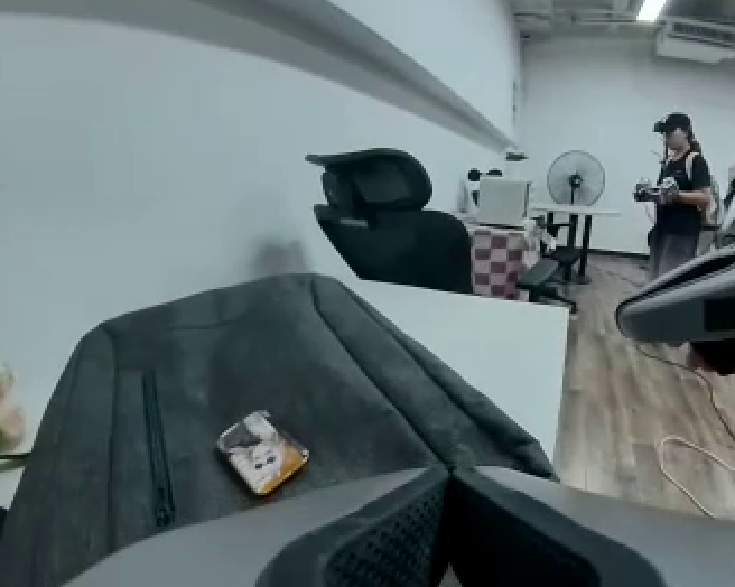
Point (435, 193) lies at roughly 2.068 m from the camera.
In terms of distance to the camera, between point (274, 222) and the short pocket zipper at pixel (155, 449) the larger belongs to point (274, 222).
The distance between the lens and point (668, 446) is 0.943 m.
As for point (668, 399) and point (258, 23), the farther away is point (668, 399).
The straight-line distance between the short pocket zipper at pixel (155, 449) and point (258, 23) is 1.016 m.
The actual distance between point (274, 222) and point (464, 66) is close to 1.697 m.
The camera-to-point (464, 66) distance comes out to 1.825 m.
